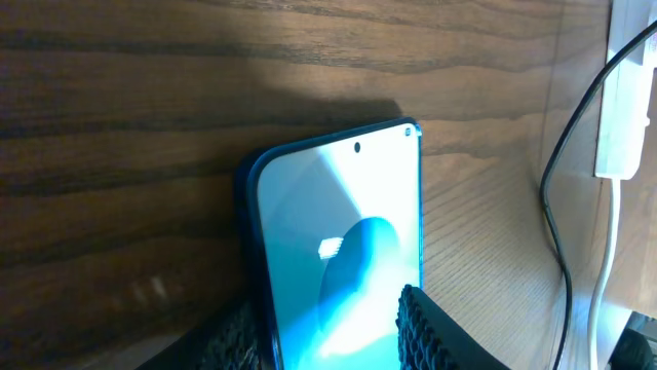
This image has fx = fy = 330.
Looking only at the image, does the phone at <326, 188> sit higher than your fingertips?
yes
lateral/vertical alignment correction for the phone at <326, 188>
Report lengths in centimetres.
0.0 cm left / 3.2 cm up
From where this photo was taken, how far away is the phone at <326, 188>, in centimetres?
9.0 cm
